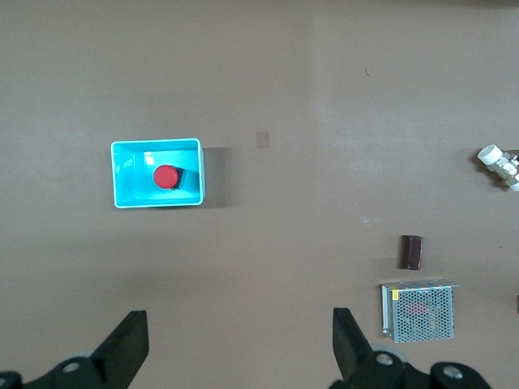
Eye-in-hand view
Input: Find the gripper displacement, left-right and up-down in the camera view, that aligns it with the red cap.
Output: left 142 mm, then up 70 mm
Input: Forward distance along the gripper's pointing direction, fingertips to the red cap?
Output: 344 mm
